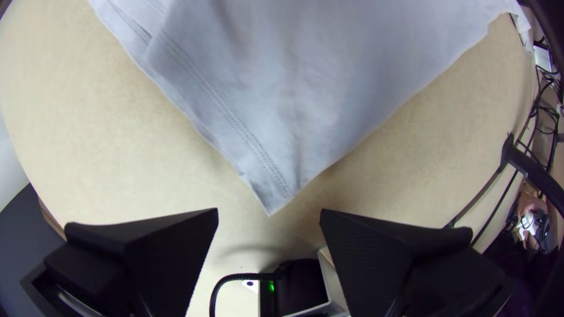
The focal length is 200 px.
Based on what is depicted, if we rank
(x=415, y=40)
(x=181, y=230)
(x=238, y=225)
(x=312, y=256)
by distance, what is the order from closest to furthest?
(x=181, y=230) < (x=415, y=40) < (x=238, y=225) < (x=312, y=256)

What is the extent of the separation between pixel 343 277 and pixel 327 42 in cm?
12.5

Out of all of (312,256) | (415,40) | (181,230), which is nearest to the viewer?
(181,230)

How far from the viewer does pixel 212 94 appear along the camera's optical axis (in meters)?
0.108

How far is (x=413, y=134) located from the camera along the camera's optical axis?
123 mm

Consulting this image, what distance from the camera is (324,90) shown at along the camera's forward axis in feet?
0.358

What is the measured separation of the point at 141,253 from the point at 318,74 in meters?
0.115

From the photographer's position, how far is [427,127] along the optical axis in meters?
0.120

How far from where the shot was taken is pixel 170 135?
0.117 m

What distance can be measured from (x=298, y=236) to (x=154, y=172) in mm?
122

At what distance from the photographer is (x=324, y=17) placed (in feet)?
0.296

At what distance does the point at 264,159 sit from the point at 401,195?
0.123m

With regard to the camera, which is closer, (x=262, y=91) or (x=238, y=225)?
(x=262, y=91)

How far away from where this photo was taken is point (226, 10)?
8.6 cm

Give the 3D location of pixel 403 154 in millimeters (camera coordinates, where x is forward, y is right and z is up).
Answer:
(130, 101, 5)

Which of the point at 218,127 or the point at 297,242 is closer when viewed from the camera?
the point at 218,127

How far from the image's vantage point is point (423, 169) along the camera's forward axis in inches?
5.37

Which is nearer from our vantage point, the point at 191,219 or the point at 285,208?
the point at 191,219

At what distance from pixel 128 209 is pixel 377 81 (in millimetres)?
215

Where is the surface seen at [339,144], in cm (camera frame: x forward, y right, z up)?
(12.3, 4.4, 1.0)

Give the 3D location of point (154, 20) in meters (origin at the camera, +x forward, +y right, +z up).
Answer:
(0.084, -0.067, 0.083)

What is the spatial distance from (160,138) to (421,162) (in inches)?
7.75

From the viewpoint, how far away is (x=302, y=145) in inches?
4.79
